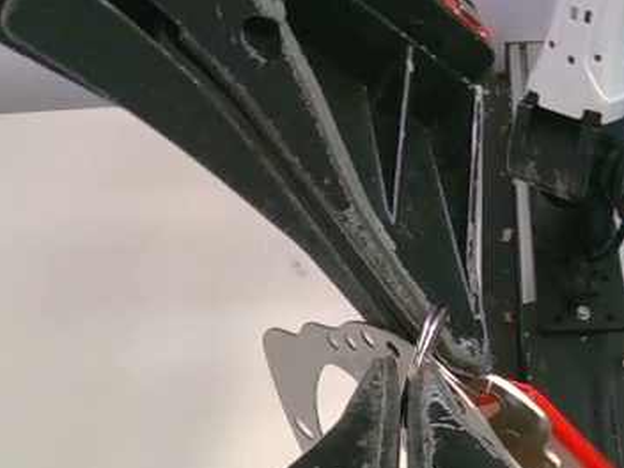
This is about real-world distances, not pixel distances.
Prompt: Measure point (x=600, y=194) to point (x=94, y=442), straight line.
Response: 42.0 cm.

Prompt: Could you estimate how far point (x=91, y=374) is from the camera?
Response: 64.1 cm.

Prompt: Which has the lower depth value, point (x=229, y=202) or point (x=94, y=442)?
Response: Point (x=94, y=442).

